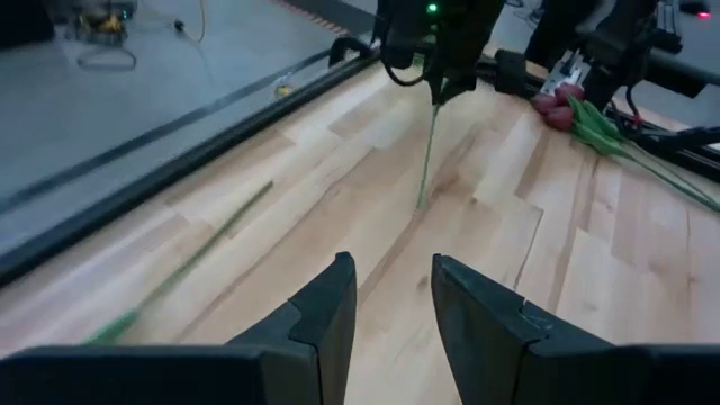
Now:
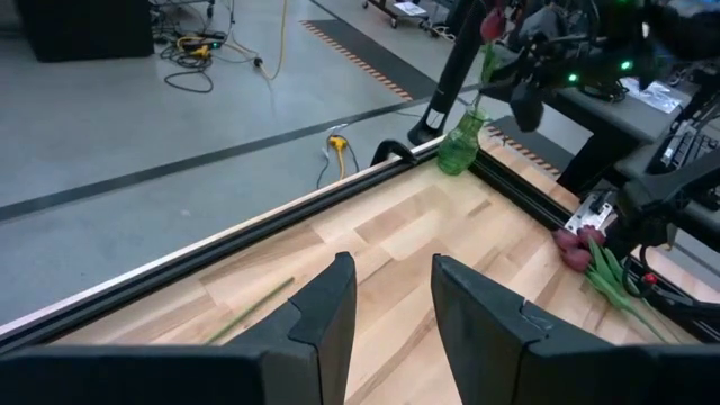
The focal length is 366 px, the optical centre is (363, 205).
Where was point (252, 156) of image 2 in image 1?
[199, 125]
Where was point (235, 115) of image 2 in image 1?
[169, 86]
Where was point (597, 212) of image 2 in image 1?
[569, 74]
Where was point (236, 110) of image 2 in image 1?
[169, 81]
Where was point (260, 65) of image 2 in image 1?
[182, 29]
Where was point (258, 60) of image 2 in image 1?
[178, 23]
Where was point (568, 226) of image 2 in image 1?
[544, 90]
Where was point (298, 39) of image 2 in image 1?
out of view
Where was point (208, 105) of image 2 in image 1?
[134, 81]
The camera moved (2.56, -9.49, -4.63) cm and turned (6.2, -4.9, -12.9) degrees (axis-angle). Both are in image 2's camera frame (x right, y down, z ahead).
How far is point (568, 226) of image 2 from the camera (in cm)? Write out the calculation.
In image 1: (544, 90)
Lens distortion: small
Corrected for the turn = (544, 90) rotated by (-6.2, 4.9, 12.9) degrees = (598, 175)
Disparity in y = 175 − 226 = -51 px
Pixels from centre = 175 − 205 = -30 px
Depth = (focal length × move down − pixels from centre × move ahead) / disparity = (366 × (-9.49) − (-30) × (-4.63)) / (-51) = (-3473.34 − 138.9) / (-51) = -3612.24 / (-51) = 70.8 cm
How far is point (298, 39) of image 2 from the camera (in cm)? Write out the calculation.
In image 1: out of view, so can't triangulate
Depth by eye ≈ 318.7 cm
